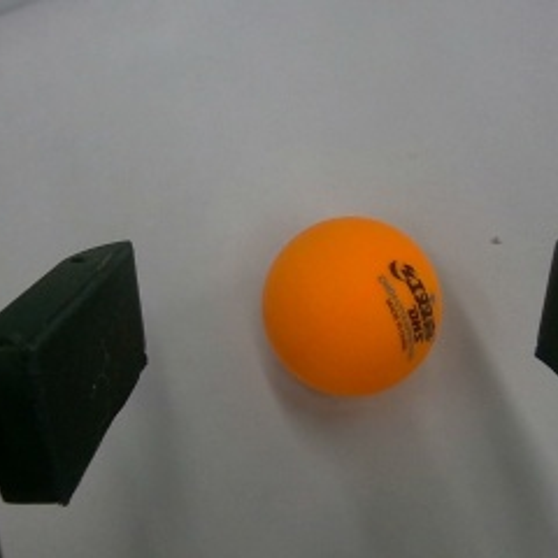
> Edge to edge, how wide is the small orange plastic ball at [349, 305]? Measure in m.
0.037
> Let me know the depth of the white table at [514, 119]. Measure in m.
0.151
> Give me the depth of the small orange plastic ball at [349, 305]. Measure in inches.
3.9
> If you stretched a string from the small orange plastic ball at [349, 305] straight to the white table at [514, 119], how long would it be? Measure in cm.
9.2
